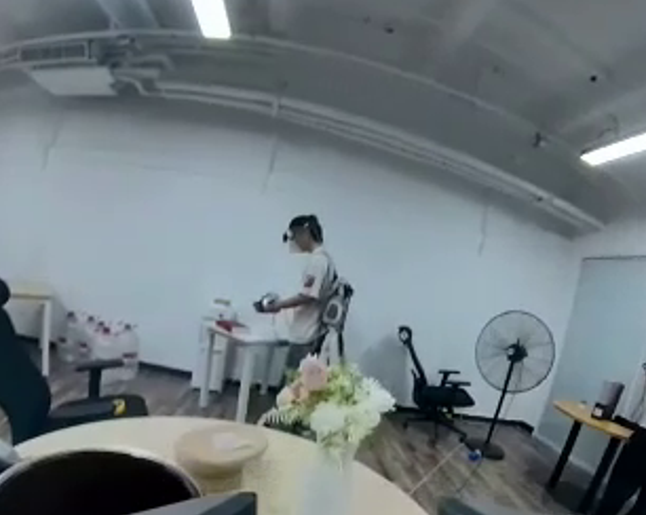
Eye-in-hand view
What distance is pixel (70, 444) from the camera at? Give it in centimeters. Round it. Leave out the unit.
55
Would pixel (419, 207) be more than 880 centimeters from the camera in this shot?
nope
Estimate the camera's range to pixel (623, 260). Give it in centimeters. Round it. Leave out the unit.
280
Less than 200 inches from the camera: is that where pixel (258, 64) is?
yep
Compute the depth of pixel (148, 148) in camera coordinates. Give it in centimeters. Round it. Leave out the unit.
333
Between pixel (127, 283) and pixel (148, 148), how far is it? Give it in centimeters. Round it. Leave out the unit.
148
